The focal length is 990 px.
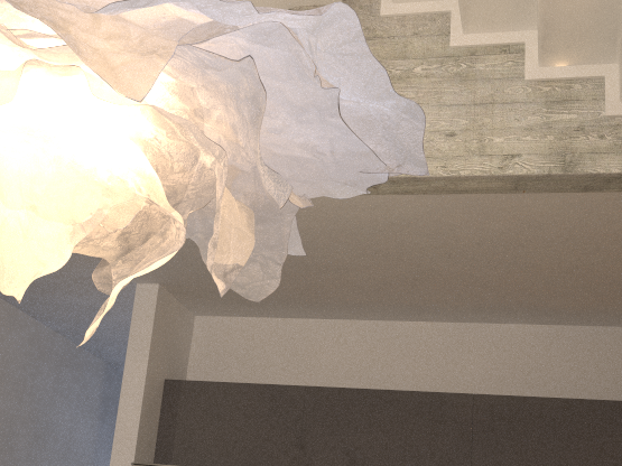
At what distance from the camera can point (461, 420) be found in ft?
17.3

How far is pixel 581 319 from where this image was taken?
18.2ft

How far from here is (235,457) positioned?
214 inches

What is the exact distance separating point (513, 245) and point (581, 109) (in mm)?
877

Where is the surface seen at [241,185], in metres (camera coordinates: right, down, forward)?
(-0.12, -0.08, 1.70)

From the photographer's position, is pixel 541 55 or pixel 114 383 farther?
pixel 114 383

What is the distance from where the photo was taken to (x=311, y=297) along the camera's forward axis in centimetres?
560

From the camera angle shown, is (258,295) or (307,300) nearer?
(258,295)

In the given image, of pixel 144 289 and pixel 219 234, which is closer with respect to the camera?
pixel 219 234

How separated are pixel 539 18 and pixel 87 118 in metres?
2.53

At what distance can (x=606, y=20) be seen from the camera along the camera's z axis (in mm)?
3645

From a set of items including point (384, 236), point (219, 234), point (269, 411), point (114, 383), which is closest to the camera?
point (219, 234)

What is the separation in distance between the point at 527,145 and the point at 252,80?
106 inches

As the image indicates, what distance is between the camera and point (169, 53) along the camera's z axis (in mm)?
1224

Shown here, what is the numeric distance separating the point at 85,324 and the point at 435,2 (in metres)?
3.57

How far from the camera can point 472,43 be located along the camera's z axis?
4077mm

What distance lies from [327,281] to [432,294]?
1.83 ft

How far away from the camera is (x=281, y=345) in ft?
19.7

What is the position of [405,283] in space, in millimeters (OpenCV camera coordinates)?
(487, 266, 5229)

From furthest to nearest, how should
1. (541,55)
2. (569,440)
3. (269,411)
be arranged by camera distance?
(269,411), (569,440), (541,55)

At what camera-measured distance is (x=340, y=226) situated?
178 inches

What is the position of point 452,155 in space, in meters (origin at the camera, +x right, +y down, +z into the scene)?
(0.55, -0.30, 3.94)

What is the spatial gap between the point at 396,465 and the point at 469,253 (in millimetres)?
1271
